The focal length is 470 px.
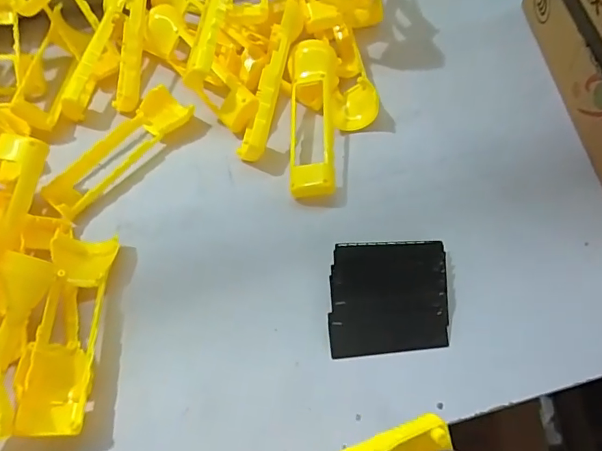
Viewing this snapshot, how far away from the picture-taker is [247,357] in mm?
378

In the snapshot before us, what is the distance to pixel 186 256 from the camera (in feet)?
1.379

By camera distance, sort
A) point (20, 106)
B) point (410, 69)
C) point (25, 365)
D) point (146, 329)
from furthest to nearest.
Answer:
point (410, 69), point (20, 106), point (146, 329), point (25, 365)

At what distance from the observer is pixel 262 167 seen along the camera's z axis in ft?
1.528

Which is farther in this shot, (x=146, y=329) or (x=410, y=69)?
(x=410, y=69)

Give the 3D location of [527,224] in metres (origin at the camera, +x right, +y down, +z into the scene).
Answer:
(0.204, -0.001, 0.426)

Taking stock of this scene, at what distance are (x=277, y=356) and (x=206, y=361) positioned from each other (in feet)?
0.186

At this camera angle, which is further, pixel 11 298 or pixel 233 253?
pixel 233 253

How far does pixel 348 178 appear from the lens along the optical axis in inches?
17.92

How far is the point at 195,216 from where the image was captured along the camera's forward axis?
17.45 inches

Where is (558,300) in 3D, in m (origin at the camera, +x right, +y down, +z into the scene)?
(0.213, 0.062, 0.391)

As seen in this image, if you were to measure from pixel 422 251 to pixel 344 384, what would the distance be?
0.123 meters

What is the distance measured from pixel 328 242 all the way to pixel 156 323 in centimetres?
16.0

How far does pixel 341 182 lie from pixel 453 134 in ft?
0.439

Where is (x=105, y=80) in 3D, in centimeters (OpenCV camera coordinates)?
(-22.0, -16.3, 53.3)

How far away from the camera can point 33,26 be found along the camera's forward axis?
20.95 inches

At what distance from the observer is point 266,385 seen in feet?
1.208

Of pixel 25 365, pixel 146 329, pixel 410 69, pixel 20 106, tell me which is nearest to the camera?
pixel 25 365

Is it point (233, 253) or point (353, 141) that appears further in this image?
point (353, 141)

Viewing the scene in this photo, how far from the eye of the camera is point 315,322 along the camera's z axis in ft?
1.244

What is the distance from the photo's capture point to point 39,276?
373 mm

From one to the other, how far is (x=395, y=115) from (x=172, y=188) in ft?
0.800

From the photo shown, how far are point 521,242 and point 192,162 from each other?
1.048 ft
